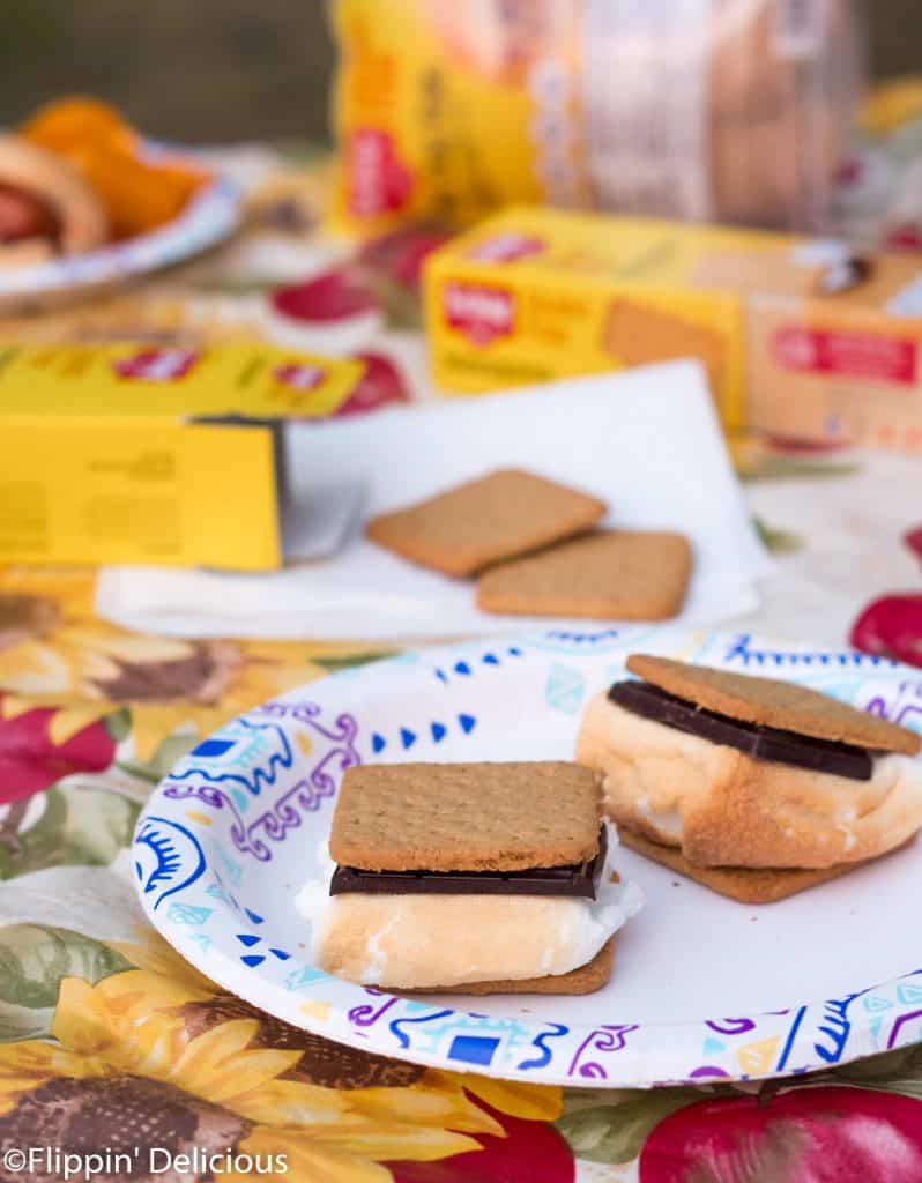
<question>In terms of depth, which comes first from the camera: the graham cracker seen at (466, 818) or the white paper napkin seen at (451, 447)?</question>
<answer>The graham cracker.</answer>
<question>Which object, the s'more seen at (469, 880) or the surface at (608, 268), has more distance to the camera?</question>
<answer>The surface at (608, 268).</answer>
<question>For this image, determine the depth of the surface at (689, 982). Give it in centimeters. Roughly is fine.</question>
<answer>51 centimeters.</answer>
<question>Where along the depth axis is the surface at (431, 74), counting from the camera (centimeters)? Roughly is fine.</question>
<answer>94 centimeters.</answer>
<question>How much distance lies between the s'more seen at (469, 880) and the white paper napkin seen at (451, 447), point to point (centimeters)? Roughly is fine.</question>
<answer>30 centimeters.</answer>
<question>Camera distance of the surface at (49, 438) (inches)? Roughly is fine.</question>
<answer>28 inches.</answer>
